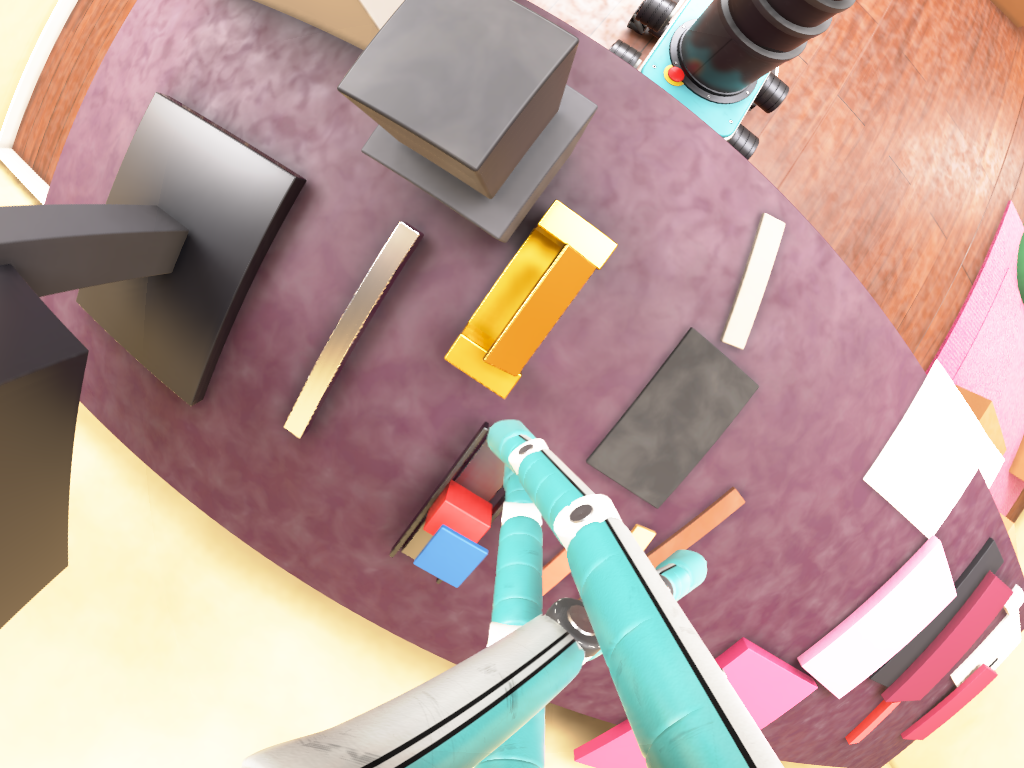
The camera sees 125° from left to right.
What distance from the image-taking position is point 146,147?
1.352ft

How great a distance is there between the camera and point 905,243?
1.177 m

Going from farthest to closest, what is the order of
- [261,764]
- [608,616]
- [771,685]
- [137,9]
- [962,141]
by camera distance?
[962,141] → [771,685] → [137,9] → [608,616] → [261,764]

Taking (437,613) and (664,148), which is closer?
(664,148)

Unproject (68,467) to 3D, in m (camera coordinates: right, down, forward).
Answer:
(-0.354, 0.067, 0.253)

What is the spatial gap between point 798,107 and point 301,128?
1.397m

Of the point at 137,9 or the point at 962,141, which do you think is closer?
the point at 137,9

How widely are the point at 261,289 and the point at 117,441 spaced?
0.678 metres

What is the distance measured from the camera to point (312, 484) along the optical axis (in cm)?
56.8

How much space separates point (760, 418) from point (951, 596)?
0.757 metres

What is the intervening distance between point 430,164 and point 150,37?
569mm

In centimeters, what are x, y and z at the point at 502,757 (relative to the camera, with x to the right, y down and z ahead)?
(-0.2, 7.7, 7.5)

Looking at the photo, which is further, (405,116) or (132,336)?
(132,336)

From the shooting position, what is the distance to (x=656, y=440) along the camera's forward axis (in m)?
0.536

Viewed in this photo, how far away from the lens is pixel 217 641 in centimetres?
61.2

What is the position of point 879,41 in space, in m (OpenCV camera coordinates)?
(1.286, -1.198, 0.967)

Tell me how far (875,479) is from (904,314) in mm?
1154

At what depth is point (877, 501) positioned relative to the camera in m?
0.573

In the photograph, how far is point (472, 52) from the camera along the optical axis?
17.0 cm

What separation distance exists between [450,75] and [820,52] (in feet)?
5.286

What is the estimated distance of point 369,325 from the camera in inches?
20.01

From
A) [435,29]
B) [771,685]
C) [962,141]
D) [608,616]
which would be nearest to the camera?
[608,616]

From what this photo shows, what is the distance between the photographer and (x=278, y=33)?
1.328 feet
